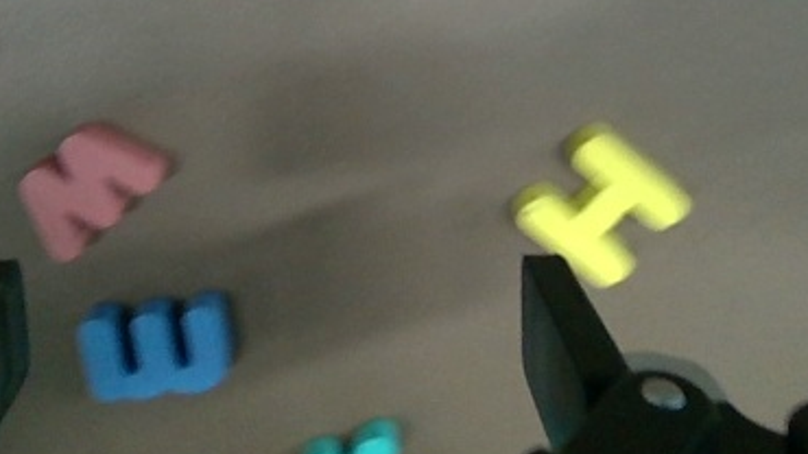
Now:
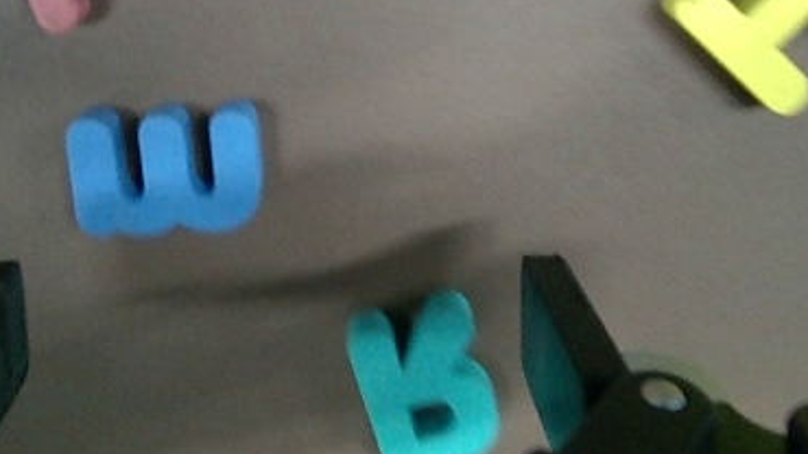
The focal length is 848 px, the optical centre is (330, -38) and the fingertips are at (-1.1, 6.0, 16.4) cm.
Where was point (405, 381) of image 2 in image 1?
out of view
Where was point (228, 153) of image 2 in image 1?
[201, 331]
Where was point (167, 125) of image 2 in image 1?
[152, 316]
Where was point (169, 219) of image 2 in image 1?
[159, 385]
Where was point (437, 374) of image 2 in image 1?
out of view
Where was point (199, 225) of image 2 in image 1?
[183, 388]
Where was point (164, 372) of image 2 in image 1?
out of view
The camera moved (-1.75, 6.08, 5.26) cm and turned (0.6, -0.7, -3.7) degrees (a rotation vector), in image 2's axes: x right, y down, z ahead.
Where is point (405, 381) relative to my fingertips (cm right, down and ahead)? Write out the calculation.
In image 1: out of view, so can't triangulate
Depth ≈ 17.0 cm
Right of the camera = (x − centre x) × depth ÷ focal length = (405 − 330) × 17.0 ÷ 848 = 1.5 cm
Down from the camera = (y − centre y) × depth ÷ focal length = (381 − (-38)) × 17.0 ÷ 848 = 8.4 cm
From the fingertips = (right, down, depth) − fingertips = (1.5, 8.4, 17.0) − (-1.1, 6.0, 16.4) = (2.6, 2.4, 0.6) cm
If I closed now, would that point be between the fingertips? no
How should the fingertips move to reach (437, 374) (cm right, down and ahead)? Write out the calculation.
In image 1: out of view, so can't triangulate
Depth ≈ 17.0 cm
Right of the camera = (x − centre x) × depth ÷ focal length = (437 − 330) × 17.0 ÷ 848 = 2.1 cm
Down from the camera = (y − centre y) × depth ÷ focal length = (374 − (-38)) × 17.0 ÷ 848 = 8.3 cm
From the fingertips = (right, down, depth) − fingertips = (2.1, 8.3, 17.0) − (-1.1, 6.0, 16.4) = (3.2, 2.3, 0.6) cm
If I closed now, would that point be between the fingertips? no
